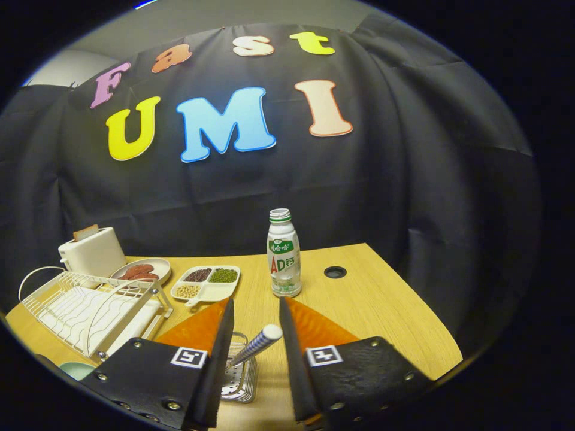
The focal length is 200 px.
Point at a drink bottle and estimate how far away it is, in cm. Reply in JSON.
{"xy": [284, 254], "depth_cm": 34.3}
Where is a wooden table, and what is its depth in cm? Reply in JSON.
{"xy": [380, 311], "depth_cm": 27.4}
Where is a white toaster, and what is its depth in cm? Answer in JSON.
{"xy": [92, 251], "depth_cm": 42.7}
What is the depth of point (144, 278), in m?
0.431
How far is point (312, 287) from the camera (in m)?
0.403
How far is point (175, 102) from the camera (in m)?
0.601
